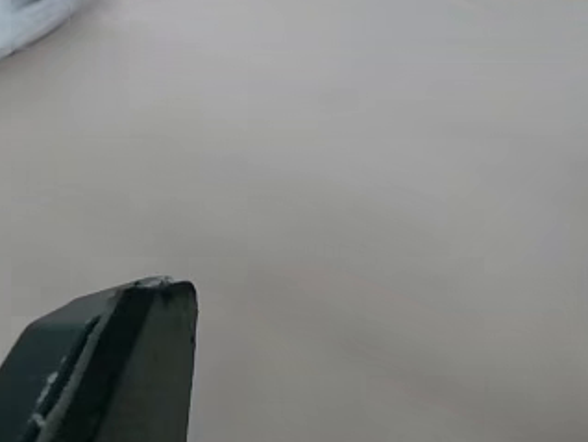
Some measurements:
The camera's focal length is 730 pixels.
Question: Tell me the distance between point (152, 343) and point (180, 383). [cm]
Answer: 1.3 centimetres.

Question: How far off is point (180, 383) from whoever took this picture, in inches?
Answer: 3.6 inches.

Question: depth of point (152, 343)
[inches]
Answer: 3.2 inches.

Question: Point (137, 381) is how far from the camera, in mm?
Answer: 75 millimetres.

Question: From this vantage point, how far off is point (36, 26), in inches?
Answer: 16.2 inches.

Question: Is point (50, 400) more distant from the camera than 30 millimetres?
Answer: Yes.

